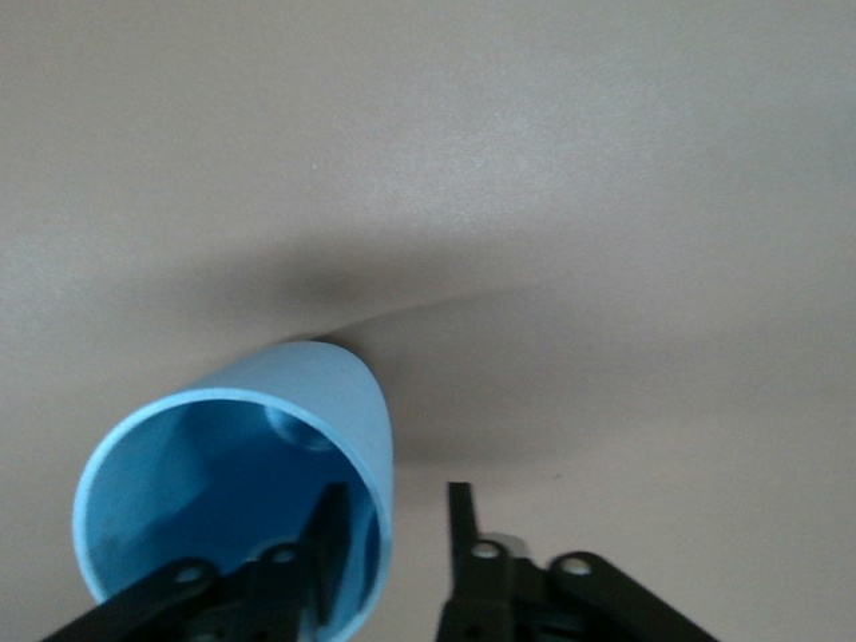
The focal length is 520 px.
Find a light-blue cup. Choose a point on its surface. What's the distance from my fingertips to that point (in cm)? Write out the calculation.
Where the fingertips would meet: at (397, 511), depth ≈ 16.4 cm
Light-blue cup: at (216, 474), depth ≈ 19.5 cm
Ahead = object depth - fingertip depth = 19.5 - 16.4 = 3.1 cm
Right of the fingertips ≈ -7.1 cm
Down from the fingertips ≈ -0.3 cm
Straight-line distance = sqrt(ahead^2 + right^2 + down^2) = sqrt(3.1^2 + (-7.1)^2 + (-0.3)^2) = 7.8 cm
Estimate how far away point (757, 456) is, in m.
0.236
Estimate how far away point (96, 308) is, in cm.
22.3
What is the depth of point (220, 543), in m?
0.171
